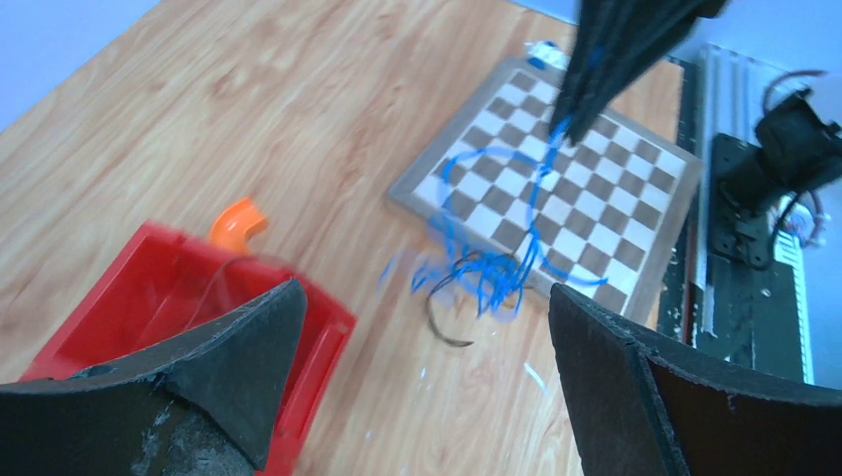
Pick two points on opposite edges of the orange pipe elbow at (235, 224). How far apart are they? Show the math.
Physical span ≈ 3.5 cm
Edges: (220, 214), (252, 235)
Apparent span = sqrt((252 - 220)^2 + (235 - 214)^2) = 38 px
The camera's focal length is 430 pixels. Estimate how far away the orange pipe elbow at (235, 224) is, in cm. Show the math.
Distance from the camera = focal length * physical span / apparent span = 430 * 3.5 / 38 = 39.6 cm
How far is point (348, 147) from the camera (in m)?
0.49
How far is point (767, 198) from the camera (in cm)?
49.6
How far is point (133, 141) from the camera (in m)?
0.46
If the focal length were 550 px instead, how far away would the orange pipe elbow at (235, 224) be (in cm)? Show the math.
Distance from the camera = focal length * physical span / apparent span = 550 * 3.5 / 38 = 50.7 cm
